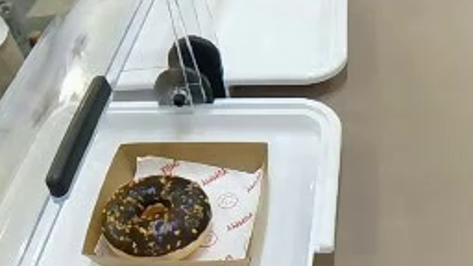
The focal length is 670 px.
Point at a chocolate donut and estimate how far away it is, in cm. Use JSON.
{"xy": [159, 215], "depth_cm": 55.4}
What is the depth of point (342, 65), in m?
0.672
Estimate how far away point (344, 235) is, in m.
0.550
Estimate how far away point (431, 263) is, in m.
0.516
